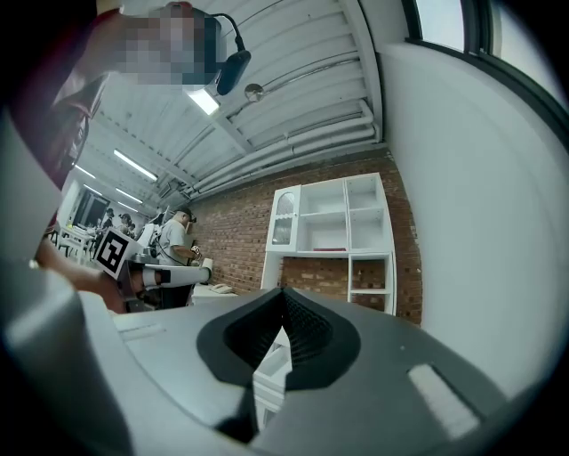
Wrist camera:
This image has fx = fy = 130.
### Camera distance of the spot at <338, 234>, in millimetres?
~1196 mm

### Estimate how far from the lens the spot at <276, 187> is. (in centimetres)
~193.3 cm

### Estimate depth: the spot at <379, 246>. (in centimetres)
~99.0 cm

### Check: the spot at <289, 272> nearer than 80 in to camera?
Yes

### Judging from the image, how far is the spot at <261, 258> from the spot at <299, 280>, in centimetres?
~54.7 cm

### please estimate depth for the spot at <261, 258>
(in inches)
~63.0 in

